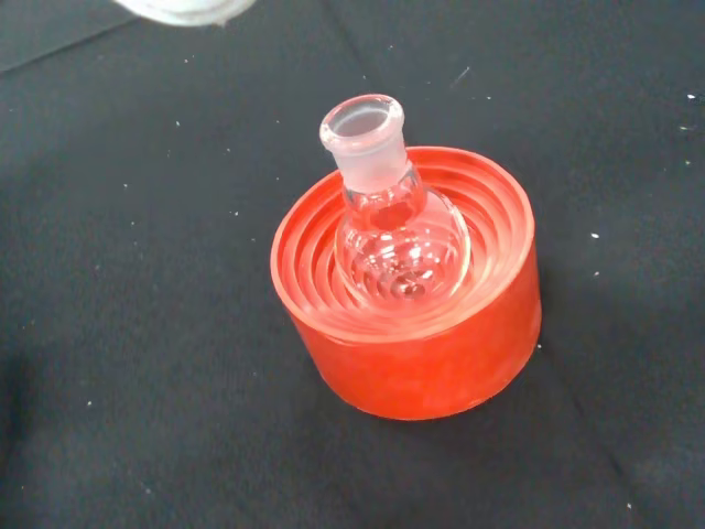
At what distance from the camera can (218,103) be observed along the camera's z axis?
40.6 centimetres

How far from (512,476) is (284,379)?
96 millimetres

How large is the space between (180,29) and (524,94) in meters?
0.257

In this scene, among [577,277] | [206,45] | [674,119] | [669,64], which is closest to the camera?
[577,277]

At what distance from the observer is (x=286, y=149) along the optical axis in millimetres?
363

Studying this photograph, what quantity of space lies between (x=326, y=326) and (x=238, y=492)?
2.93 inches

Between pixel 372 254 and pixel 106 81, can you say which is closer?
pixel 372 254

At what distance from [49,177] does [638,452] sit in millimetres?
342

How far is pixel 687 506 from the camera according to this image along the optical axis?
0.676 feet

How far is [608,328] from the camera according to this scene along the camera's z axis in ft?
0.820

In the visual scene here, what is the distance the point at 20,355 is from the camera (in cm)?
31.2

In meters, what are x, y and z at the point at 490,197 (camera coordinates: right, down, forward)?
(0.050, -0.025, 0.248)

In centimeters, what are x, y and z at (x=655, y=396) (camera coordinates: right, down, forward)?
(10.2, 4.4, 23.0)

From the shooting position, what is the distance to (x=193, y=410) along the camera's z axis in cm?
27.1

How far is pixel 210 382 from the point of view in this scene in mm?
277

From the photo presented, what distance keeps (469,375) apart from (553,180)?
119 mm

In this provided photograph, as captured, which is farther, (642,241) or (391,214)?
(642,241)

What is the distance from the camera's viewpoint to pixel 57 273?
34.2 centimetres

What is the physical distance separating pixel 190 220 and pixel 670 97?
24.1cm

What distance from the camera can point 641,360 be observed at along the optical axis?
0.785 ft

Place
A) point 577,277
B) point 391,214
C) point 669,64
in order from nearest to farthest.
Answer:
point 391,214, point 577,277, point 669,64

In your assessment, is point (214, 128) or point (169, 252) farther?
point (214, 128)

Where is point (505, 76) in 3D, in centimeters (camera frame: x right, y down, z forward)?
(7.9, -10.0, 35.9)
